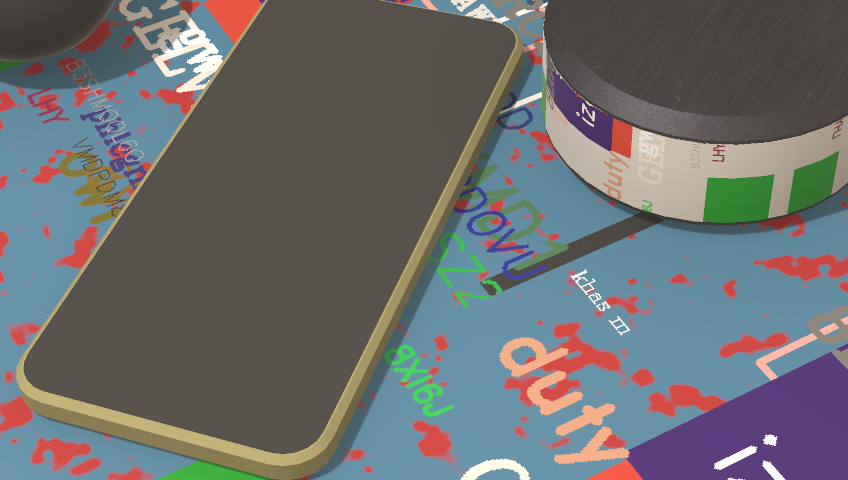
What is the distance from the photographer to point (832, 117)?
378 mm

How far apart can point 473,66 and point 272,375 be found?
0.372 ft

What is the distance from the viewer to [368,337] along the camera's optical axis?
0.367 meters

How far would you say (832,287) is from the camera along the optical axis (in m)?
0.383

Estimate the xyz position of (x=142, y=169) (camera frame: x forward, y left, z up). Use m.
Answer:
(0.421, 0.072, 0.018)

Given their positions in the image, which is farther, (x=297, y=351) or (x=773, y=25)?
(x=773, y=25)

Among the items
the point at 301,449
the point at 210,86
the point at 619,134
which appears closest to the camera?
the point at 301,449

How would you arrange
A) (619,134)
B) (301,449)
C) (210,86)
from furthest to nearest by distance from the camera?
(210,86)
(619,134)
(301,449)

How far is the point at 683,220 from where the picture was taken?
1.293 ft

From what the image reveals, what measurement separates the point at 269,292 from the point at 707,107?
4.29 inches

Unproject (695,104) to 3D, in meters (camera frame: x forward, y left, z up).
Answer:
(0.377, -0.062, 0.031)

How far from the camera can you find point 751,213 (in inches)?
15.38

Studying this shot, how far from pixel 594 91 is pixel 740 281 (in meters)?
0.056

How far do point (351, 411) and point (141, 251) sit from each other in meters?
0.069

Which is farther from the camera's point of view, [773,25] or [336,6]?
[336,6]

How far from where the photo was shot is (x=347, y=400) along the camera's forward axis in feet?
1.169

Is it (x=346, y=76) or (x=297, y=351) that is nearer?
(x=297, y=351)

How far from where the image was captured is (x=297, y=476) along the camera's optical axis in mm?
349

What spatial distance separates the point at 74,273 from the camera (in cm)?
39.6

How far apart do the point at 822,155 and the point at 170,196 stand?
156 mm

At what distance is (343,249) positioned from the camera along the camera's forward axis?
0.387 meters

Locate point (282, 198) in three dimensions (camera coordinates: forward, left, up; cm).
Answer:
(40.0, 3.4, 1.0)

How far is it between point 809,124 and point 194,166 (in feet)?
0.489
